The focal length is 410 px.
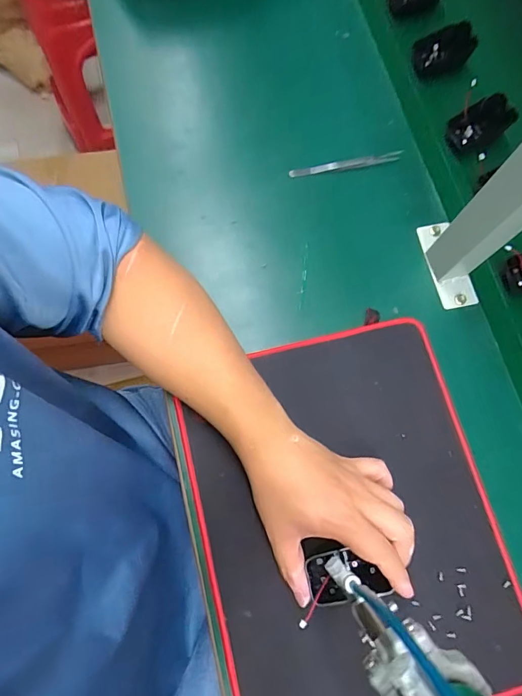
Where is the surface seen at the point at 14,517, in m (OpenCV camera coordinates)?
(-0.130, 0.090, 0.214)

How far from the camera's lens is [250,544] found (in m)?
0.37

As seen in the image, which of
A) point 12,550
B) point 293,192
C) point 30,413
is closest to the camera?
point 12,550

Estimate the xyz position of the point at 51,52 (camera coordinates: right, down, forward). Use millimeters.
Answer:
(-486, -686, 942)

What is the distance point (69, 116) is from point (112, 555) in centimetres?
124.5

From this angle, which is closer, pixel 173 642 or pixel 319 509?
pixel 319 509

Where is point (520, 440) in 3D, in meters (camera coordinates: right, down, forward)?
(0.265, 0.094, 0.415)

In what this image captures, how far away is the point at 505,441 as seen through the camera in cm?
42.1

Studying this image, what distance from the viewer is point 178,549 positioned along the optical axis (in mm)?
412

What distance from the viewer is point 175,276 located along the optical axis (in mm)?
351

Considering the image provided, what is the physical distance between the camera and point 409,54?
1.638 ft

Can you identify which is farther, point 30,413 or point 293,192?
point 293,192

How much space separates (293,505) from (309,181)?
348 millimetres

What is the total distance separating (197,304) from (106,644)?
10.21 inches

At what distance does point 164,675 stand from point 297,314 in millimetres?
359

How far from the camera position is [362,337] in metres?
0.42

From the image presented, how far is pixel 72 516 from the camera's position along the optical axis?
0.27m

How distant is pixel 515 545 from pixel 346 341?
0.26 m

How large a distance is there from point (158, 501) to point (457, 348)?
352 millimetres

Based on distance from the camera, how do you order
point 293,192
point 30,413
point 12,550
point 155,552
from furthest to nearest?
1. point 293,192
2. point 155,552
3. point 30,413
4. point 12,550

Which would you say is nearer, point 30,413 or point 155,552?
point 30,413

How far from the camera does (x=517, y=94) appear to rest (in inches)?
17.93

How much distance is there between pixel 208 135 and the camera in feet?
1.60
